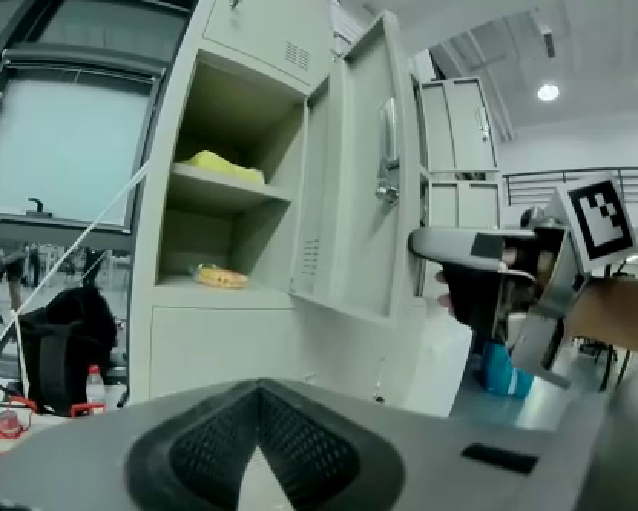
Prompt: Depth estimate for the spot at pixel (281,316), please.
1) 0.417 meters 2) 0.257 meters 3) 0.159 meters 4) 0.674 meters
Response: 1

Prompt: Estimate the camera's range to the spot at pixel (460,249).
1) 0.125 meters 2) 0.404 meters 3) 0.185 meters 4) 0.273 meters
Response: 3

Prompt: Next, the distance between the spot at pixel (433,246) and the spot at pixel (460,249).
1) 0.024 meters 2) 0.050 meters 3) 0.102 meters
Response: 1

